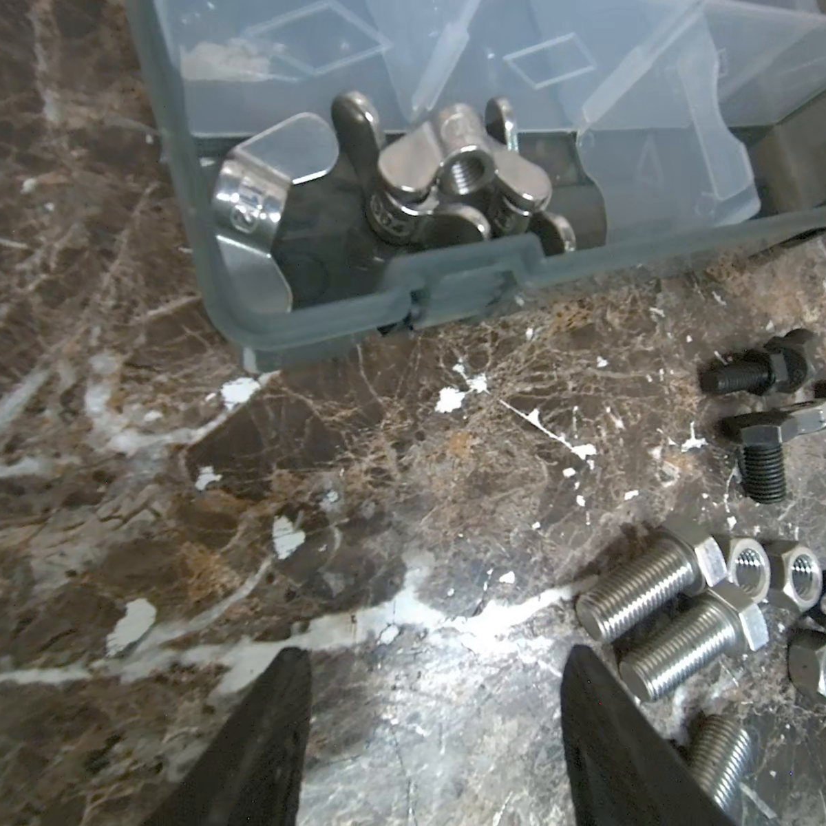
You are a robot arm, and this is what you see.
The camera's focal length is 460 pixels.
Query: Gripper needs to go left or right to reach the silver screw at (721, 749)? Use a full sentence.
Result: To line up with the silver screw at (721, 749), the gripper must shift right.
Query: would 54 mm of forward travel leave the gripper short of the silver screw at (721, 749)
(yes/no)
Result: no
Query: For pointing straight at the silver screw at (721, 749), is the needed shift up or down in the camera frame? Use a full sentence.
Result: To face the silver screw at (721, 749) head-on, the arm should shift in its camera frame down.
